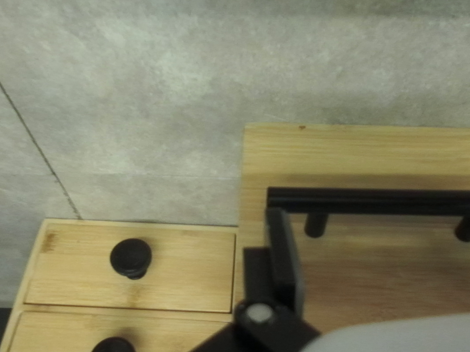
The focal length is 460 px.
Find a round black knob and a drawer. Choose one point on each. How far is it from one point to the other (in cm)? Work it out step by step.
Round black knob: at (130, 257), depth ≈ 34.6 cm
Drawer: at (73, 278), depth ≈ 35.8 cm
Offset in the image plane ≈ 5.0 cm
Depth offset = 35.8 − 34.6 = 1.2 cm
Total distance = √(offset in the image plane² + depth offset²) = √(5.0² + 1.2²) = 5.1 cm
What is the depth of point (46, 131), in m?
0.293
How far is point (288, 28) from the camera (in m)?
0.224
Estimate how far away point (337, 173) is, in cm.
25.5
